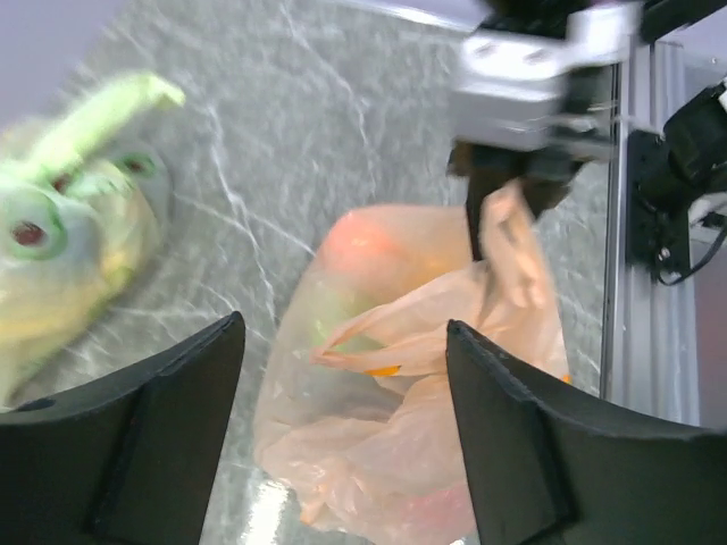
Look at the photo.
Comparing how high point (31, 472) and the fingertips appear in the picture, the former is lower.
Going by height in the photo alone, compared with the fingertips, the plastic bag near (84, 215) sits higher.
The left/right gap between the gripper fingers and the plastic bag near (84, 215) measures 225mm to the left.
